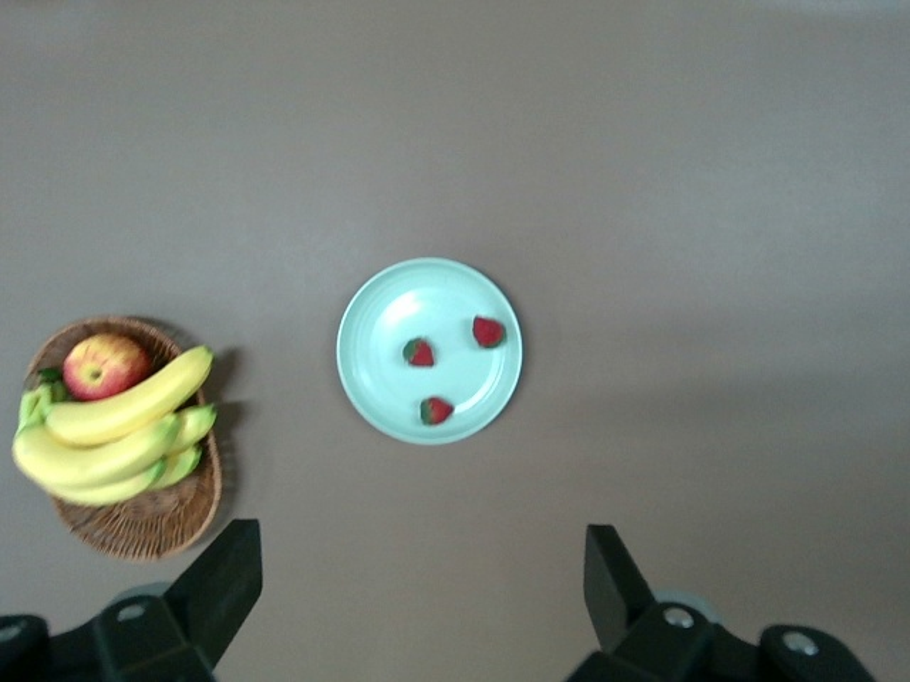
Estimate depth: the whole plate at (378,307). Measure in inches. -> 23.8 inches
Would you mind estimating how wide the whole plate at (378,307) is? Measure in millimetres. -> 202 millimetres
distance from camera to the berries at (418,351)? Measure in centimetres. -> 58.5 centimetres
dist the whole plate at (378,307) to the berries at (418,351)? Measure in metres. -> 0.068 metres
